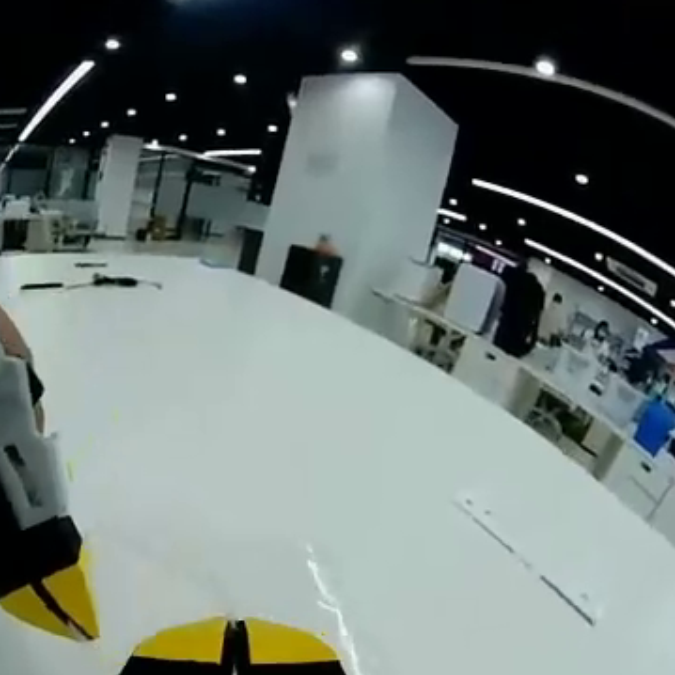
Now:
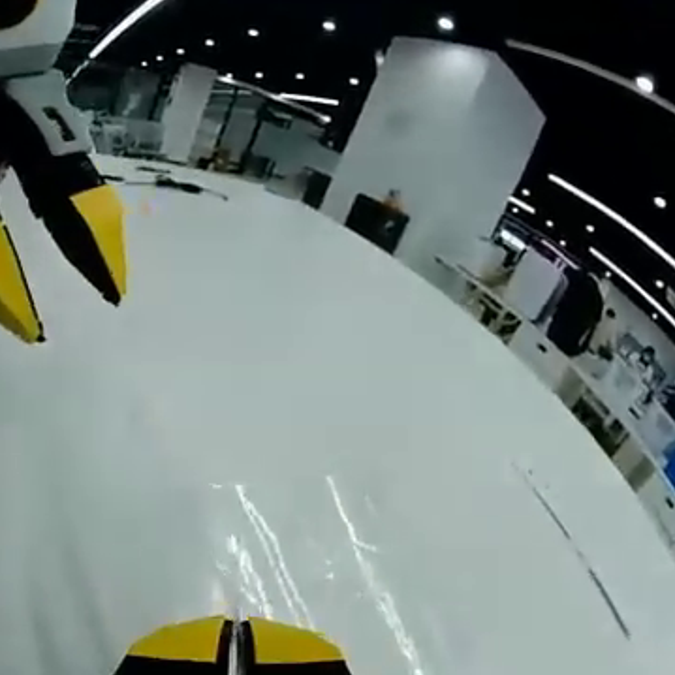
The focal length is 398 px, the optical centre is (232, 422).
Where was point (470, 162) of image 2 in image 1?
[393, 189]
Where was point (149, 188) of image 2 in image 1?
[88, 290]
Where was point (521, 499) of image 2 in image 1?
[459, 527]
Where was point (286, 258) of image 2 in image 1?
[220, 344]
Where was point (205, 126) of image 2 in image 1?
[138, 196]
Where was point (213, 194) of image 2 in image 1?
[148, 284]
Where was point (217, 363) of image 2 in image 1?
[163, 473]
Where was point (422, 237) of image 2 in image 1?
[357, 276]
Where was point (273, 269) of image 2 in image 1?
[208, 361]
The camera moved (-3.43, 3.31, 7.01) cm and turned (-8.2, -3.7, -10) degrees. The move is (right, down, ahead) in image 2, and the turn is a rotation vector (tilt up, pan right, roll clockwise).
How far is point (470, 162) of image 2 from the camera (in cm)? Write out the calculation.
In image 1: (393, 189)
Lens distortion: too large to triangulate
Depth ≈ 173.6 cm
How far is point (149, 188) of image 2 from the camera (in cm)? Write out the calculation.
In image 1: (88, 290)
Lens distortion: too large to triangulate
Depth ≈ 77.2 cm
